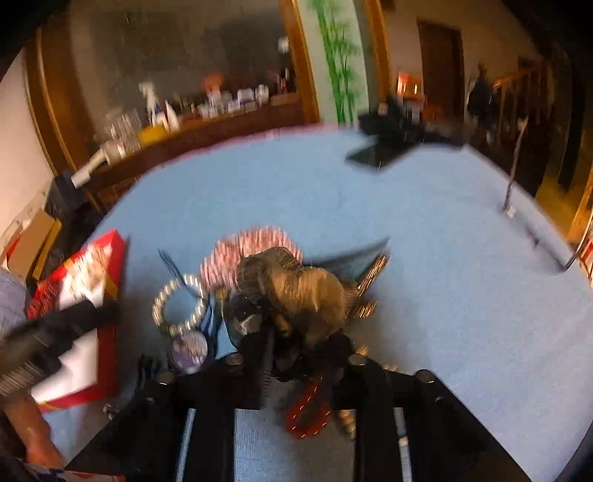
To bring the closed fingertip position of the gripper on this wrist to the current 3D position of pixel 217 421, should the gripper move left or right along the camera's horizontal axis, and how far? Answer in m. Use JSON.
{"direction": "left", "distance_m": 0.022}

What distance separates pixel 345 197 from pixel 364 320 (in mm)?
169

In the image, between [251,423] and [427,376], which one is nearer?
[427,376]

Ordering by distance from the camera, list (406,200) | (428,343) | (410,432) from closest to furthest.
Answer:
(410,432) → (428,343) → (406,200)

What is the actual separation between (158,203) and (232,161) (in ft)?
0.58

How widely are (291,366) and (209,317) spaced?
0.10m

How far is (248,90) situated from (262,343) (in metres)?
0.77

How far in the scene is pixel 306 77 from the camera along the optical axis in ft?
1.74

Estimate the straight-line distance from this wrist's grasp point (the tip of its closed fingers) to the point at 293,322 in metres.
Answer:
0.03

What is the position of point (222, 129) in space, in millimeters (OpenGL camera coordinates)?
(-225, 409, -628)

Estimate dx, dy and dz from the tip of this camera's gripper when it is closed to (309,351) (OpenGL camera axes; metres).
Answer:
(0.007, -0.010, 0.025)

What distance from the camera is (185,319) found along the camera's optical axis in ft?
0.62

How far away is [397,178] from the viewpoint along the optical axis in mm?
291

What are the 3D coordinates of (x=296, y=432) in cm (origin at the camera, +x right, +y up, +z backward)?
(0.3, -10.9, -11.0)

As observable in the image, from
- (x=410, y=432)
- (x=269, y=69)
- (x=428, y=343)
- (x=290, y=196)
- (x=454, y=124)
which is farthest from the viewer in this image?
(x=454, y=124)

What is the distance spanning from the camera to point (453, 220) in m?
0.21

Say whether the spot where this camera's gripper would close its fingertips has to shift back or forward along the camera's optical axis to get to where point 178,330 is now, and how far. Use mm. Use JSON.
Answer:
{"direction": "forward", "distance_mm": 47}

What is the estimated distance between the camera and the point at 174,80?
2.018 feet

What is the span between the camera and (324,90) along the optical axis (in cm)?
66.3

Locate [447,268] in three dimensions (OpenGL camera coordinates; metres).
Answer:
(0.143, -0.011, -0.174)

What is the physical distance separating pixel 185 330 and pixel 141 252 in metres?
0.18

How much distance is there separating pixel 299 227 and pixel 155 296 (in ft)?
0.58

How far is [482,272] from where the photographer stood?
15.9 centimetres

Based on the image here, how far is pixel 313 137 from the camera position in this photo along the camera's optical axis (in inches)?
18.31

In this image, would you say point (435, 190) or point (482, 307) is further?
point (435, 190)

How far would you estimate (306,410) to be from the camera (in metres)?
0.12

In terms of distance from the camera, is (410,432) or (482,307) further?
(482,307)
